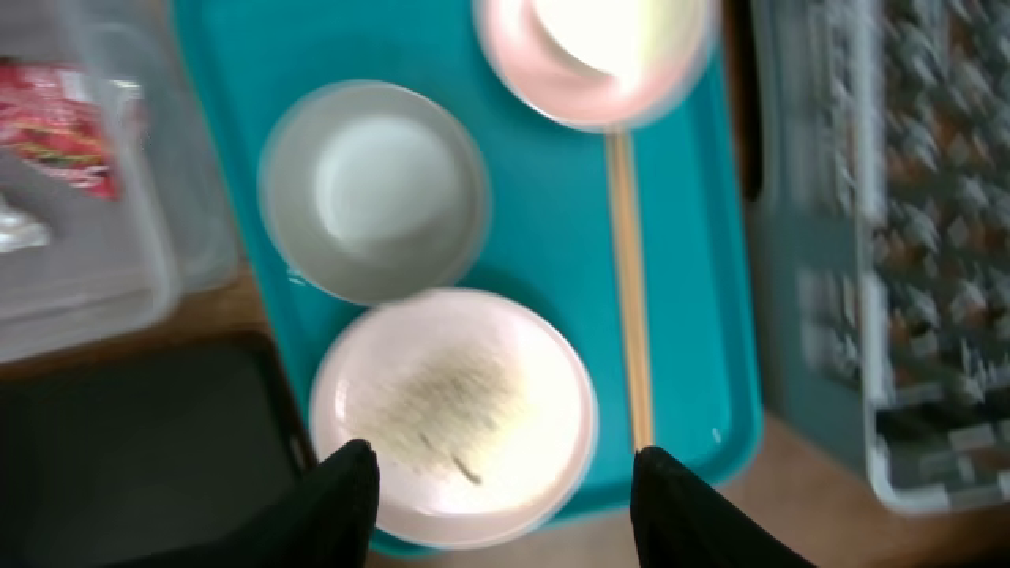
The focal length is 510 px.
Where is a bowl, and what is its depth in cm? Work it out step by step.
Position in the image: (453, 384)
Opposite edges: (369, 311), (545, 520)
Size in pixels = sqrt((545 - 369)^2 + (520 - 311)^2) = 273 px
Actual size ≈ 19.3 cm
Depth = focal length * actual size / size in pixels = 510 * 19.3 / 273 = 36.1 cm
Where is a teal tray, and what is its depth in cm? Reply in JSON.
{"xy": [269, 48], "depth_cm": 30.1}
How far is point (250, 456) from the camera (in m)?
0.36
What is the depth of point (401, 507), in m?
0.36
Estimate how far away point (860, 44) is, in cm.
22.2
